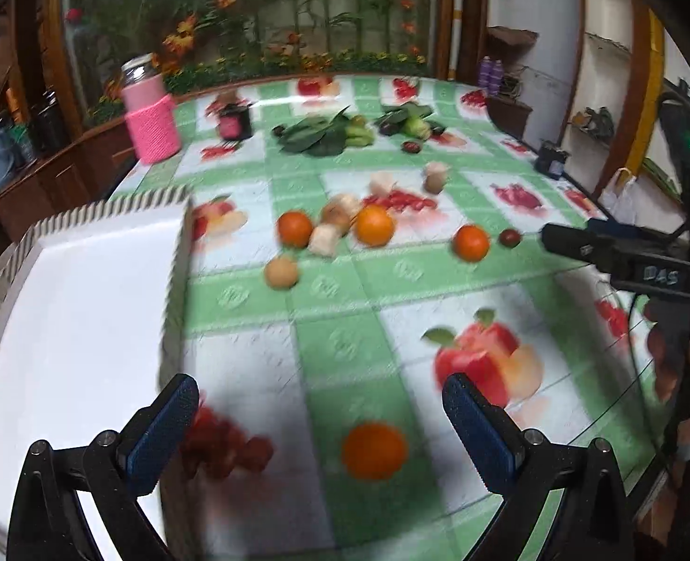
**Question:** The tan round fruit located at column 281, row 273 and the orange located at column 374, row 451: which one is nearer to the camera?
**Answer:** The orange

**Question:** The red date located at column 509, row 237 and the point at column 487, row 68: which one is nearer to the camera?
**Answer:** The red date located at column 509, row 237

**Question:** The point at column 138, row 436 and the point at column 514, row 260: which one is nearer to the camera?
**Answer:** The point at column 138, row 436

**Question:** The point at column 118, row 372 and the point at column 358, row 256: which one is nearer to the camera?
**Answer:** The point at column 118, row 372

**Question:** The point at column 430, row 66 and the point at column 109, row 88: which one is nearer to the camera?
**Answer:** The point at column 109, row 88

**Question:** The tan round fruit located at column 281, row 273 and the point at column 430, row 66: distance (metres)?
**Answer:** Around 1.564 m

**Question:** Could you tell me how far apart the red date located at column 509, row 237 and the orange located at column 374, row 451 really are (metres)?
**Answer:** Around 0.236 m

